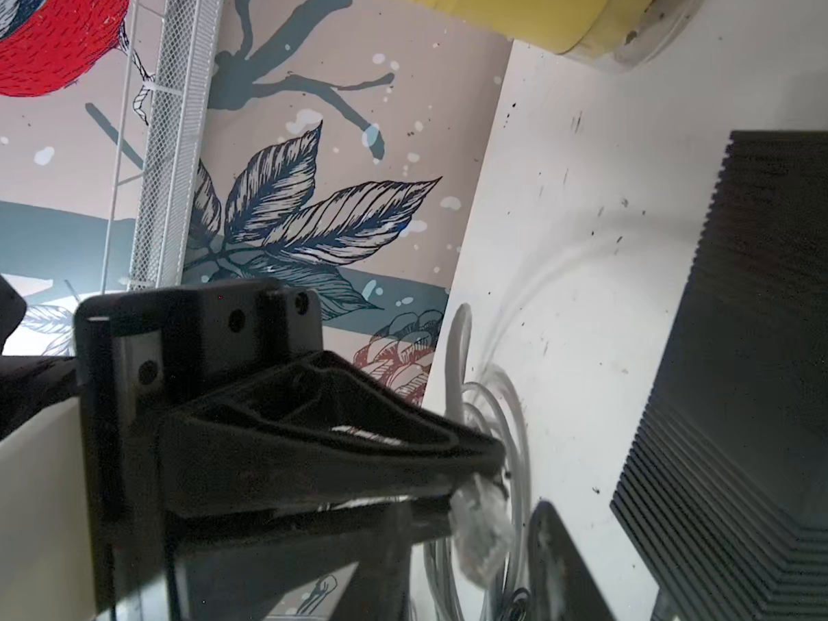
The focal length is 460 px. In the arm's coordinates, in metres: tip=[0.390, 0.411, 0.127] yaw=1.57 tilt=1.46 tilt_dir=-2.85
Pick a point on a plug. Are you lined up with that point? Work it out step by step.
Plug: pixel (479, 536)
Where the gripper would land if lowered straight down: (777, 567)
Error right in the picture ≈ -0.004 m
Error up in the picture ≈ 0.000 m
Picture right, in the arm's axes = (cos(yaw), sin(yaw)) = (cos(1.57), sin(1.57)) = (0.001, 1.000)
Picture up, in the arm's axes = (-sin(yaw), cos(yaw)) = (-1.000, 0.001)
Move = error right · picture right + error up · picture up = -0.004 · (0.001, 1.000) + 0.000 · (-1.000, 0.001) = (0.000, -0.004) m
New position = tip + move = (0.390, 0.411) + (0.000, -0.004) = (0.390, 0.407) m
Distance to move = √(0.000² + (-0.004)²) = 0.004 m
Lined up (within 0.02 m)? 0.004 < 0.02, so yes
